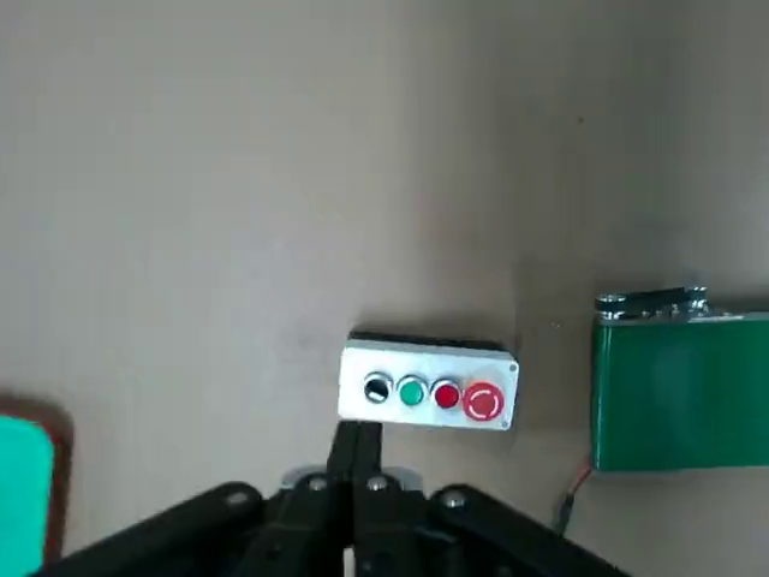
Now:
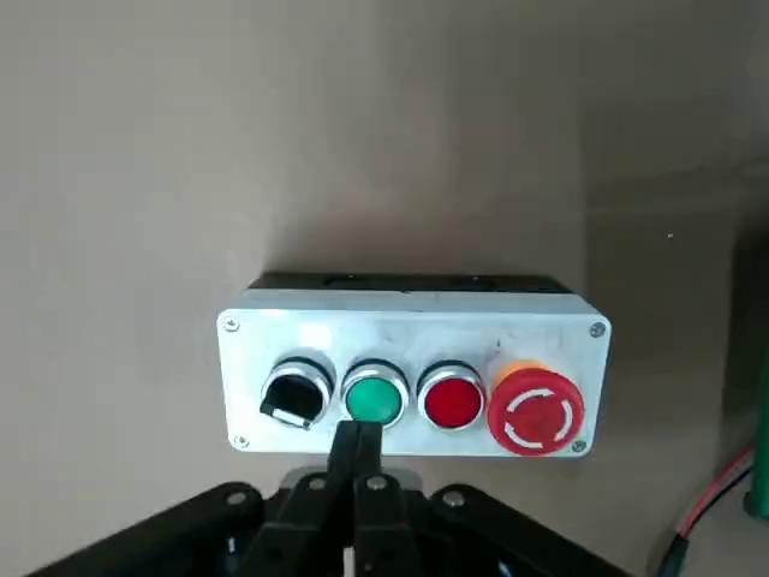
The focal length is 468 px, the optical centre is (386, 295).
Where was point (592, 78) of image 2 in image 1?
[519, 249]
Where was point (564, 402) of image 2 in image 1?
[494, 396]
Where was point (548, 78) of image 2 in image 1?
[498, 247]
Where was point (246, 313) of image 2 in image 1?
[355, 350]
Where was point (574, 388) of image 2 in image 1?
[500, 391]
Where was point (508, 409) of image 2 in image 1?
[470, 399]
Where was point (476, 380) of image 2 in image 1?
[457, 386]
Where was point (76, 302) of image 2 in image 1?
[250, 339]
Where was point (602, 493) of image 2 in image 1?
[525, 465]
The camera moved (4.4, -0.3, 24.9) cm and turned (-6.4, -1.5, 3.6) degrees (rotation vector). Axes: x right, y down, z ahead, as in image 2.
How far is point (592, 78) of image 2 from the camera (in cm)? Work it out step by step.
Match in image 1: (519, 249)
Lens distortion: small
Corrected for the turn = (519, 249) rotated by (6.4, 1.5, -3.6) degrees = (530, 186)
Disparity in y = 186 - 78 = 108 px
Pixels from centre = 186 - 295 = -109 px
Depth = (focal length · move down - pixels from centre · move ahead) / disparity = (468 · (-0.3) - (-109) · 24.9) / 108 = (-140.4 - (-2714.1)) / 108 = 2573.7 / 108 = 23.8 cm
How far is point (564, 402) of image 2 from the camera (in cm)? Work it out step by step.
Match in image 1: (494, 396)
Lens distortion: small
Corrected for the turn = (494, 396) rotated by (6.4, 1.5, -3.6) degrees = (510, 336)
Disparity in y = 336 - 402 = -66 px
Pixels from centre = 336 - 295 = 41 px
Depth = (focal length · move down - pixels from centre · move ahead) / disparity = (468 · (-0.3) - 41 · 24.9) / (-66) = (-140.4 - 1020.9) / (-66) = -1161.3 / (-66) = 17.6 cm
